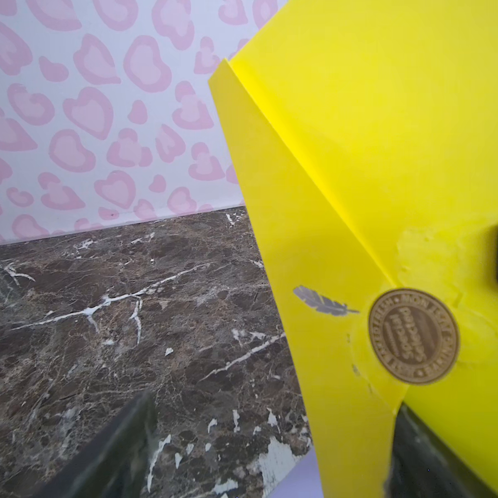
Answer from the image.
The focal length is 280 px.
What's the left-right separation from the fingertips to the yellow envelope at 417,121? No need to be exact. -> right 4 cm
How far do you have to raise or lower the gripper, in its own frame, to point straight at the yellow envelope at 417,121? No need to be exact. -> up 8 cm
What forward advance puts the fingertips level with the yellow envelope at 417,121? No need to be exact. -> 1 cm
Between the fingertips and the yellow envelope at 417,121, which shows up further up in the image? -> the yellow envelope at 417,121
